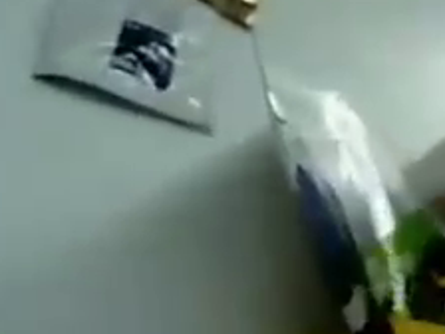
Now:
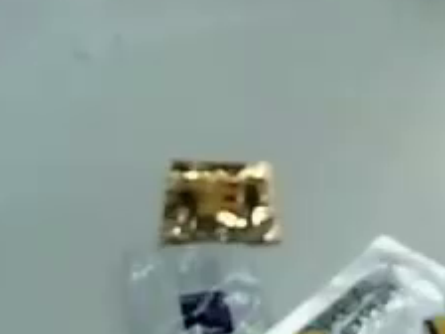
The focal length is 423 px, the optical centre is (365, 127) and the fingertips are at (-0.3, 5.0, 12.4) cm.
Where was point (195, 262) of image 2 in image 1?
out of view
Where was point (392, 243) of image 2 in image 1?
[347, 107]
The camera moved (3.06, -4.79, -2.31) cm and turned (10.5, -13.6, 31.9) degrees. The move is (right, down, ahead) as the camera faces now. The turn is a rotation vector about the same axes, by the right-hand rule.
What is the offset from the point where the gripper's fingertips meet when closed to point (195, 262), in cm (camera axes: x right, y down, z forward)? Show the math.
In image 1: out of view, so can't triangulate
Estimated depth ≈ 18.6 cm
Right of the camera ≈ -8.2 cm
Down from the camera ≈ 6.6 cm
Offset = (right, down, depth) - fingertips = (-8.2, 6.6, 18.6) - (-0.3, 5.0, 12.4) = (-7.9, 1.6, 6.2) cm
Would closing now pinch that exact spot? no
